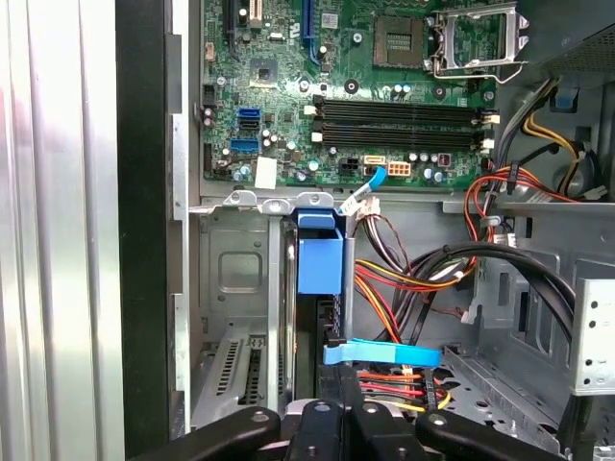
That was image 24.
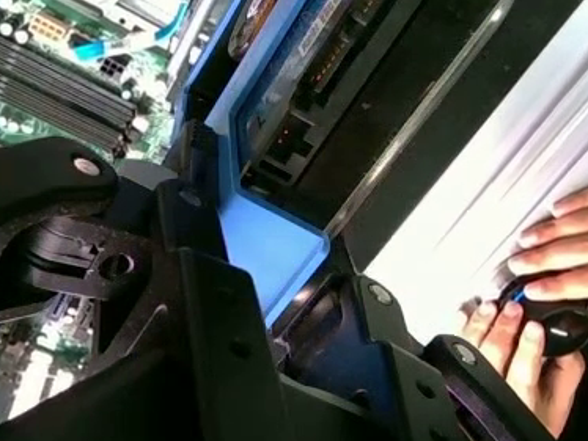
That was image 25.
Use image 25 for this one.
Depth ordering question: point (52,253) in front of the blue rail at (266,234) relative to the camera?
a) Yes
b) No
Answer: a) Yes
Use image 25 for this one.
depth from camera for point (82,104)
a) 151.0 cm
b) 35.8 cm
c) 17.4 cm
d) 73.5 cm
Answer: b) 35.8 cm
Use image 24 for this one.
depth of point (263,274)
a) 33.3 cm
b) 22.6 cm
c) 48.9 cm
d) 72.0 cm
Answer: a) 33.3 cm
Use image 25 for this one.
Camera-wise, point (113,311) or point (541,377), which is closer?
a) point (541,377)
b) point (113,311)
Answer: b) point (113,311)
